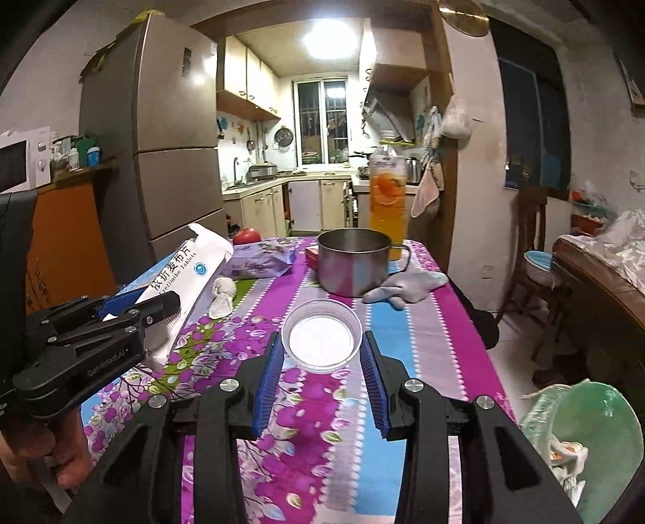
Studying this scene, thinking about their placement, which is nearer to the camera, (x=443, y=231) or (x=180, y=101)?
(x=180, y=101)

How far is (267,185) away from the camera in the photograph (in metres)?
2.22

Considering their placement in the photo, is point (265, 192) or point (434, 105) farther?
point (265, 192)

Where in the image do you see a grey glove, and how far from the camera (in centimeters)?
(407,287), 39.7 centimeters

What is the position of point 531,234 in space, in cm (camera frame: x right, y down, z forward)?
(135.8, -26.3, 115.4)

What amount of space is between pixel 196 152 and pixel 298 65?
100.86 inches

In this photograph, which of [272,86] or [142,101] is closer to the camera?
[142,101]

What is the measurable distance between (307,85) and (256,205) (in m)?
2.38

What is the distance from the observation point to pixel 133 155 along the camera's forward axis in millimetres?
644

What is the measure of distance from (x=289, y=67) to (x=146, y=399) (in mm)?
3622

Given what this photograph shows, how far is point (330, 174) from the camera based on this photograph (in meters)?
3.02

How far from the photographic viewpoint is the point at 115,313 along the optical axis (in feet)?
0.46

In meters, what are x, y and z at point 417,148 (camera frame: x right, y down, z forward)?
(0.826, -1.096, 1.833)

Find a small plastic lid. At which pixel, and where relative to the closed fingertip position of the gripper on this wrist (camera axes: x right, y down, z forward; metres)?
(322, 341), offset (-0.001, -0.002, -0.001)

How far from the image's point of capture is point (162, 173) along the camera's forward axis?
0.79 m

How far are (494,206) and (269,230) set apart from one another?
191.9cm

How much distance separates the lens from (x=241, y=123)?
2.60 metres

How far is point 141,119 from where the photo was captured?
23.46 inches

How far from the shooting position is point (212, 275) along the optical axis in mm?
207

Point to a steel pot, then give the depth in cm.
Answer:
(354, 264), 41.0 cm
